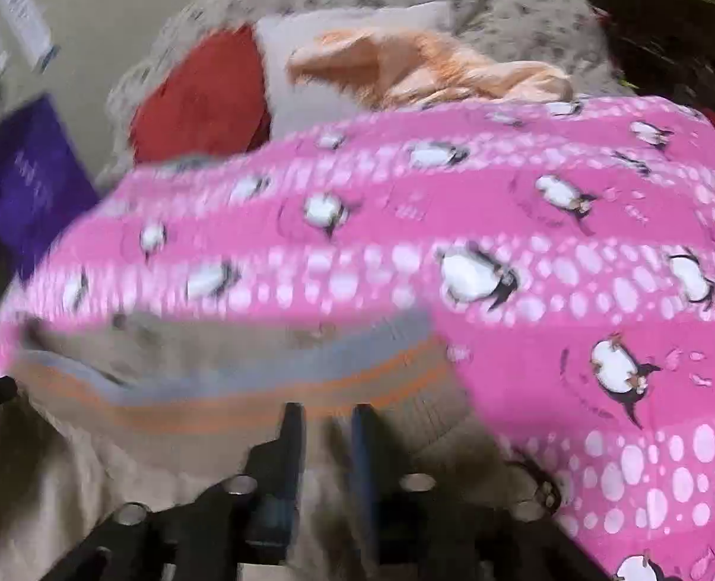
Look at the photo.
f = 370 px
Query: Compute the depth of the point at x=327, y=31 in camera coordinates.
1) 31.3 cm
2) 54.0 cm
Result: 2
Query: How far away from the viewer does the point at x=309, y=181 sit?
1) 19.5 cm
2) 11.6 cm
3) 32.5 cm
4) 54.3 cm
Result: 3
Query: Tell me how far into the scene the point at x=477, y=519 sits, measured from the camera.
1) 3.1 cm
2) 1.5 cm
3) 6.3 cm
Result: 3
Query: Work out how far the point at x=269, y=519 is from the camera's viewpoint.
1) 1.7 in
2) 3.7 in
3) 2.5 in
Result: 3
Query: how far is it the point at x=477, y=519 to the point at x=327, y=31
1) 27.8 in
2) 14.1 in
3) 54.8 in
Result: 1
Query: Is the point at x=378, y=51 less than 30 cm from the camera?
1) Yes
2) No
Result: 2
